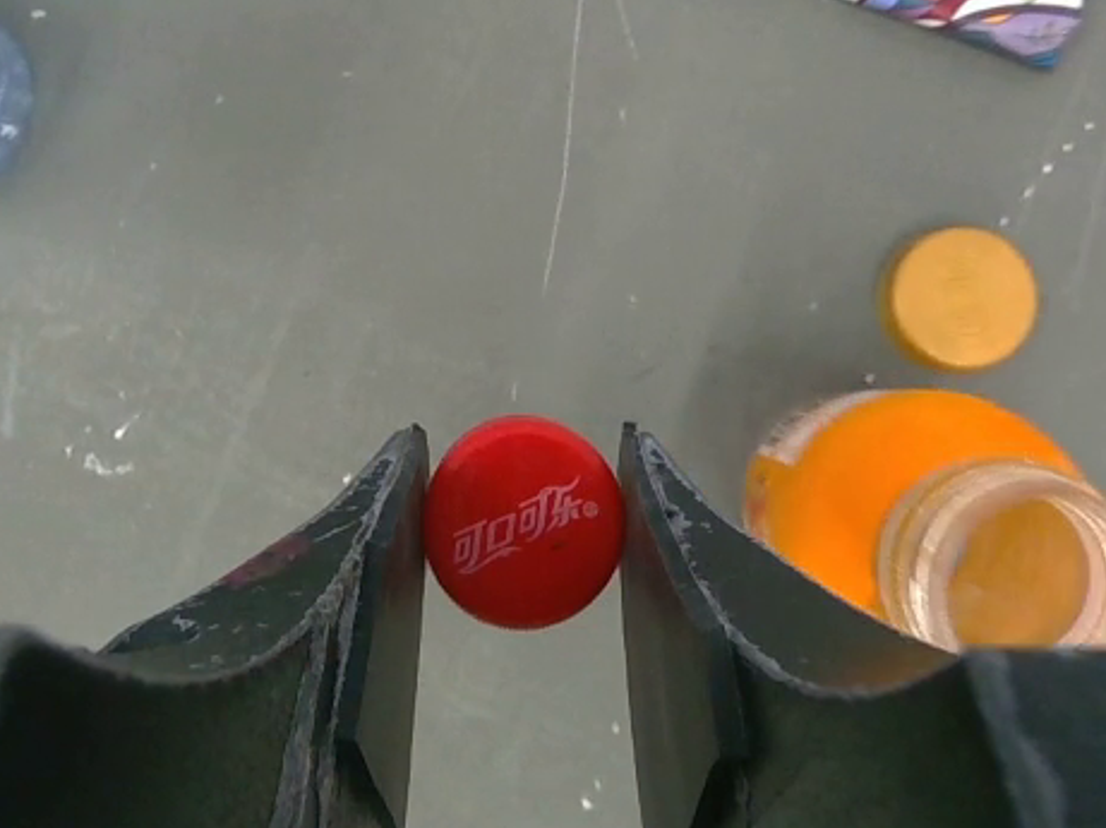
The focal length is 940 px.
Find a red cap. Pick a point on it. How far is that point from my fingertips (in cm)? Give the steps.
Where the fingertips would meet: at (530, 452), depth ≈ 14.9 cm
Red cap: at (524, 502), depth ≈ 11.1 cm
Ahead = object depth - fingertip depth = 11.1 - 14.9 = -3.8 cm
Right of the fingertips ≈ 0.0 cm
Down from the fingertips ≈ 0.1 cm
Distance = √(ahead² + right² + down²) = √((-3.8)² + 0.0² + 0.1²) = 3.8 cm
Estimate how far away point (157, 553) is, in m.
0.27
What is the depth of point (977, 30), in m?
0.26
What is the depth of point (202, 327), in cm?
27.3
